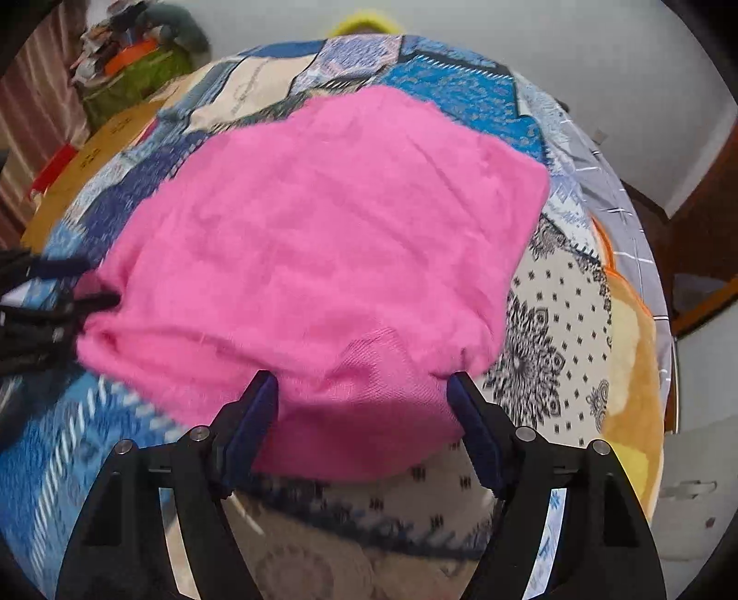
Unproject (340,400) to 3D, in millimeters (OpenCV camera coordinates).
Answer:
(-7, 35, 101)

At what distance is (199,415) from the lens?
4.32 inches

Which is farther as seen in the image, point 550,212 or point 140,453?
point 550,212

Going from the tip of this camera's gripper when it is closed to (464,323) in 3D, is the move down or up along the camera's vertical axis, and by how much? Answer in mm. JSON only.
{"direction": "up", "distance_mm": 28}

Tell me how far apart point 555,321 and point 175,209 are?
291 mm

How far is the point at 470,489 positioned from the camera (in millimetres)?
101

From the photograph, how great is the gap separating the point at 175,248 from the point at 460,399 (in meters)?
0.172

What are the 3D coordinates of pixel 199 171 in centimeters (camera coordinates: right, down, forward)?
(-12.5, -10.5, 17.8)

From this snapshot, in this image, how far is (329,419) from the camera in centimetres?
10.1

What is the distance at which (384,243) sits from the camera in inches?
5.77

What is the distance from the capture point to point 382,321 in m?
0.126

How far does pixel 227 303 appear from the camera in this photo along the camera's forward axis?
0.428 feet

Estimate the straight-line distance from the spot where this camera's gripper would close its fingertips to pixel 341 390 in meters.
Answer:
0.027

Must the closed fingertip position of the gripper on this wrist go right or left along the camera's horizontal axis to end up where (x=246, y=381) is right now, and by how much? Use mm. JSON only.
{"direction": "left", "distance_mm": 52}

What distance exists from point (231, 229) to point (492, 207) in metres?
0.164

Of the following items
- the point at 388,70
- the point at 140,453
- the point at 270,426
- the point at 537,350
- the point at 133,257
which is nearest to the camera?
the point at 140,453

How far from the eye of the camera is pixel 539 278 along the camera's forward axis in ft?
0.619

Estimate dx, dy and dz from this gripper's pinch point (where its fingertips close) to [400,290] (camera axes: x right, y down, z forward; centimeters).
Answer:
(1.9, -4.4, 1.0)

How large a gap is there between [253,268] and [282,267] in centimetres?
1.6

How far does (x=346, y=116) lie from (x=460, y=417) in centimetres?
21.5

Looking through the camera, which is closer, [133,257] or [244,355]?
[244,355]

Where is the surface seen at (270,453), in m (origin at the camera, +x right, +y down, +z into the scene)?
(-0.035, 0.058, 0.098)

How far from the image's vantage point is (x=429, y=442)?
0.104 meters

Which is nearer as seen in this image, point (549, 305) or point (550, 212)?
point (549, 305)

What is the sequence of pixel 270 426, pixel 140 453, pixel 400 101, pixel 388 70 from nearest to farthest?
pixel 140 453
pixel 270 426
pixel 400 101
pixel 388 70

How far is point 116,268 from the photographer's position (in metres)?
0.138

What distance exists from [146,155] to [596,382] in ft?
2.120
